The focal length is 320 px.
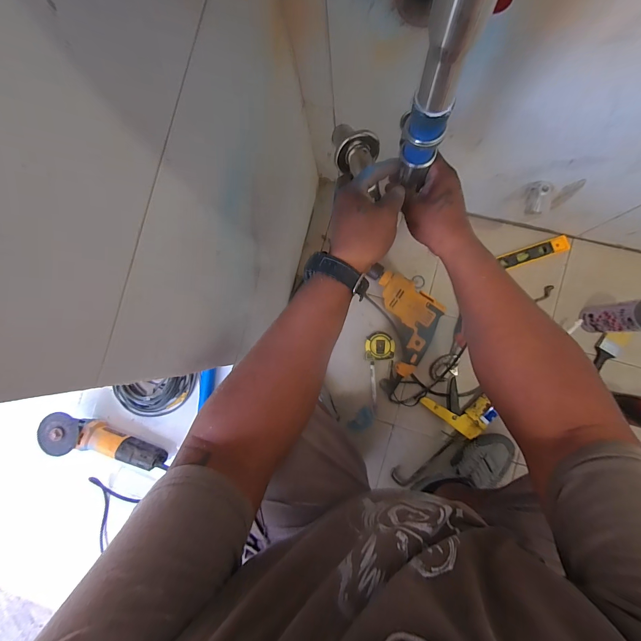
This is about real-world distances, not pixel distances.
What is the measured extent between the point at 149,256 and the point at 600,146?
65.8 centimetres

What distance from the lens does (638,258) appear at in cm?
76.1

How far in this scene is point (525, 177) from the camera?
60.8 centimetres

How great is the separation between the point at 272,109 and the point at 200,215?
232 mm

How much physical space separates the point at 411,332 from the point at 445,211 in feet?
1.431

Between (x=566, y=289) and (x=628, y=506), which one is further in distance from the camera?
(x=566, y=289)

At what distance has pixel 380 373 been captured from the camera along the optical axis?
0.791m

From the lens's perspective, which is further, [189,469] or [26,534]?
[26,534]

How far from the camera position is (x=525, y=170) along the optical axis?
594 mm

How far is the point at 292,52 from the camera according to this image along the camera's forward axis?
47.0 centimetres

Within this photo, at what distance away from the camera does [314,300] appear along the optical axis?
32.2 cm

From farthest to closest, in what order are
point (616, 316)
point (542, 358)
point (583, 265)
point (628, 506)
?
point (583, 265), point (616, 316), point (542, 358), point (628, 506)

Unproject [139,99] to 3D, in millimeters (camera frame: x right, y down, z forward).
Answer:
(-134, -164, 234)

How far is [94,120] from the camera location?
20.5cm

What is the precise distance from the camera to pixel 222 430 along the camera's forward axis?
29.1cm

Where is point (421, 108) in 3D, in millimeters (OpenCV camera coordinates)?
(90, -189, 282)

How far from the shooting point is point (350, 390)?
0.806m

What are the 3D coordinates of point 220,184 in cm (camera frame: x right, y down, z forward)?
(-11.6, -15.7, 36.6)

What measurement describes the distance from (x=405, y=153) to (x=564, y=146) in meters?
0.357

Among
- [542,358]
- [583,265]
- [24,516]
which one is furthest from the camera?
[24,516]

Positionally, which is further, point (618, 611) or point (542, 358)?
point (542, 358)

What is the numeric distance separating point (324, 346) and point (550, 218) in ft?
2.227

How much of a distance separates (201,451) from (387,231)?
0.280 metres
